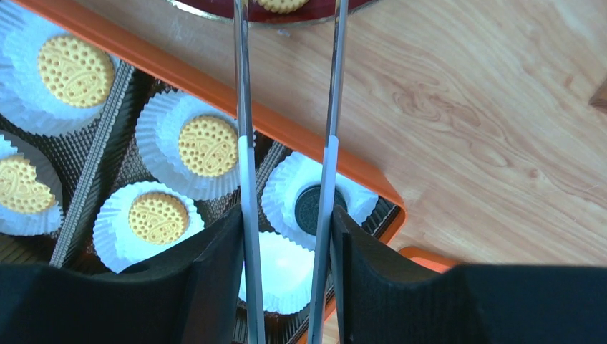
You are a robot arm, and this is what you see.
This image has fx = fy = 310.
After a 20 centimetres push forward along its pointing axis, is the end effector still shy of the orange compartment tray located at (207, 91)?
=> nope
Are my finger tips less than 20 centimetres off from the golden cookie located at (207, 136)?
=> yep
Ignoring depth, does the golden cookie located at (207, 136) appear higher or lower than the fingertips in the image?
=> higher
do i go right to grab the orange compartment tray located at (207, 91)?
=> nope
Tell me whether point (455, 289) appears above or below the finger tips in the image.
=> below
